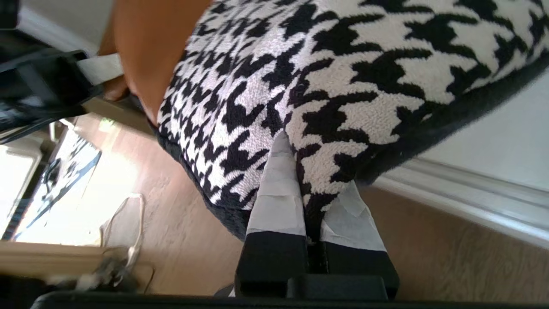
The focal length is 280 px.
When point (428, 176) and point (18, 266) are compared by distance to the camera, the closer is point (428, 176).
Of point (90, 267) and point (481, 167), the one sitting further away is point (90, 267).
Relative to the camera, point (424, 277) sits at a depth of 66.3 centimeters.
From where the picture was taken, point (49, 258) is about 128.2 centimeters away.
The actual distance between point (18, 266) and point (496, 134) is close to 182.3 centimeters.
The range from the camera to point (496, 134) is 58.4 centimeters.
